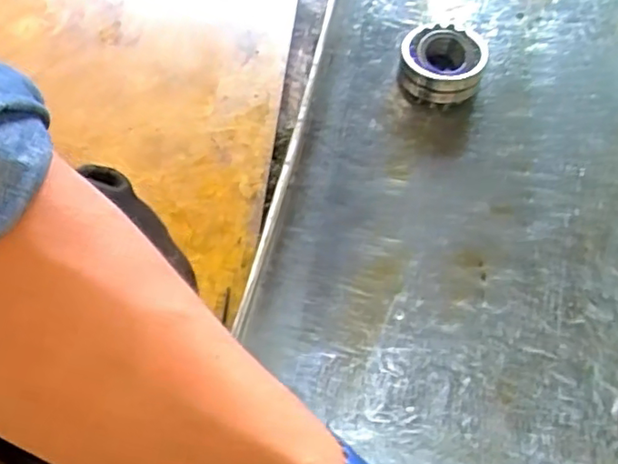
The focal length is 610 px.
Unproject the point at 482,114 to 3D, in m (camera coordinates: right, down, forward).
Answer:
(0.253, -0.172, 0.897)

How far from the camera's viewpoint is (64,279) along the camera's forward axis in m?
0.212

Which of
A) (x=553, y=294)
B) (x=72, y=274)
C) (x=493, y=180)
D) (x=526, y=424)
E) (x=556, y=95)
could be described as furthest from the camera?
(x=556, y=95)

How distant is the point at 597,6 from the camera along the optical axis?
3.379 feet

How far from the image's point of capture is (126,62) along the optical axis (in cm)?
106.9

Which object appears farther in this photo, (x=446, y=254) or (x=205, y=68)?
(x=205, y=68)

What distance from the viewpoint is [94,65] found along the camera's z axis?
107.7cm

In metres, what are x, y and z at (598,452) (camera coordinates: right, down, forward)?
(0.305, 0.232, 0.648)

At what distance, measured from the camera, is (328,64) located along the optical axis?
0.898 metres

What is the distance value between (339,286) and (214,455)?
0.528m

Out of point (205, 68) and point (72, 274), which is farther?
point (205, 68)

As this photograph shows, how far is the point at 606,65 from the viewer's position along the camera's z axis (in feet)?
3.216

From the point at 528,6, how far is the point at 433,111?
0.307 meters

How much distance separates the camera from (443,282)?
29.78 inches

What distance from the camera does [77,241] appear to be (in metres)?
0.218

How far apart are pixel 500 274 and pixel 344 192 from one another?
220mm

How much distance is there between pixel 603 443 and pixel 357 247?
0.343 meters

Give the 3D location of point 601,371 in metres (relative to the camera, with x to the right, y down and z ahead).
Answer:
(0.333, 0.159, 0.700)

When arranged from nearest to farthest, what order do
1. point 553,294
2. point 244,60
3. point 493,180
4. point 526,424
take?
point 526,424, point 553,294, point 493,180, point 244,60

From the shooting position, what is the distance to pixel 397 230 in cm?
77.8

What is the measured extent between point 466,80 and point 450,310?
1.073 feet

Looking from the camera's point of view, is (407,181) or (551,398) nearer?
(551,398)

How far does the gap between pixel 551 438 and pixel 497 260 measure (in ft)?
0.716
